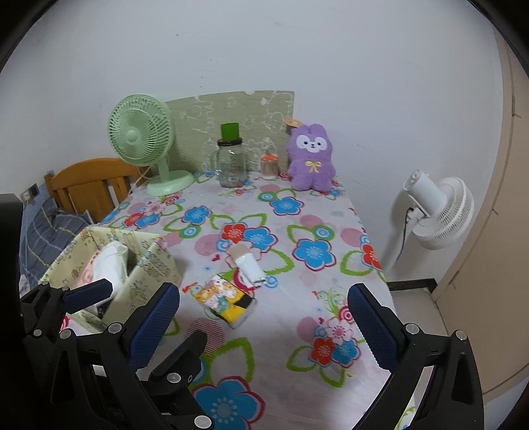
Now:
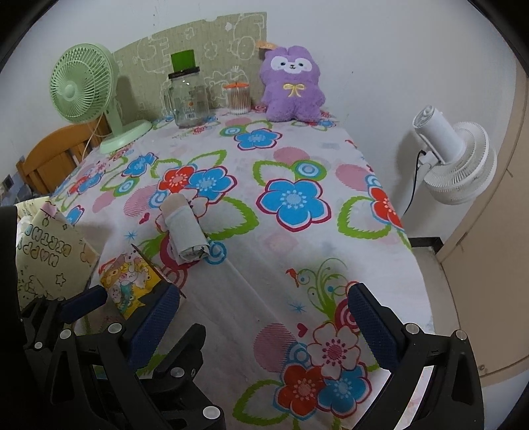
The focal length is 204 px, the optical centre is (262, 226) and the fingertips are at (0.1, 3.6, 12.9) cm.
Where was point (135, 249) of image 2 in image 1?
[221, 277]
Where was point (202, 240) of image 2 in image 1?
[263, 274]
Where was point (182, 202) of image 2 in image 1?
[245, 250]
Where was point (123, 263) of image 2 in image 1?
[213, 285]
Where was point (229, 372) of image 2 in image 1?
[284, 343]
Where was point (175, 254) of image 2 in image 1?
[246, 281]
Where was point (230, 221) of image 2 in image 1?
[277, 264]
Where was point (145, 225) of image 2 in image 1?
[218, 262]
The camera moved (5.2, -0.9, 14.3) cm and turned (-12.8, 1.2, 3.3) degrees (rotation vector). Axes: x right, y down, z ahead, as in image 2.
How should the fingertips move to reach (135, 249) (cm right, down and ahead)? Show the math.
Match in image 1: (221, 277)
Lens distortion: too large to triangulate
Depth ≈ 15.8 cm
Right of the camera ≈ -11.5 cm
Down from the camera ≈ 2.1 cm
From the fingertips = (right, down, depth) − fingertips = (-11.5, 2.1, 15.8) − (0.1, 3.6, 12.9) = (-11.6, -1.5, 2.9) cm
Between the fingers? no
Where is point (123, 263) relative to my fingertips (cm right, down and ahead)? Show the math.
Match in image 1: (213, 285)
Lens distortion: too large to triangulate
Depth ≈ 14.8 cm
Right of the camera ≈ -12.4 cm
Down from the camera ≈ 3.3 cm
From the fingertips = (right, down, depth) − fingertips = (-12.4, 3.3, 14.8) − (0.1, 3.6, 12.9) = (-12.5, -0.3, 1.9) cm
Between the fingers? no
